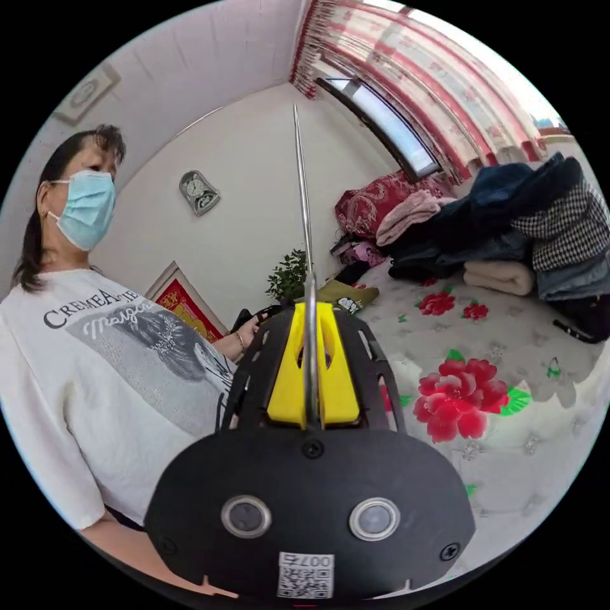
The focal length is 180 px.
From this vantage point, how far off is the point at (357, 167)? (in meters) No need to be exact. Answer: Somewhere near 1.43 m.
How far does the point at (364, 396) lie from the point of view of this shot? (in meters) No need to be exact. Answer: It's roughly 0.06 m from the lens.
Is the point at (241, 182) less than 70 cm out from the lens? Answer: no
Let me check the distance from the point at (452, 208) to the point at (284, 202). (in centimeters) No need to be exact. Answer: Just about 146 cm.
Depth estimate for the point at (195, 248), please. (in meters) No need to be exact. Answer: 1.47 m from the camera.
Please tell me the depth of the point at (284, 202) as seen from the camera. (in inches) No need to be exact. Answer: The depth is 58 in.
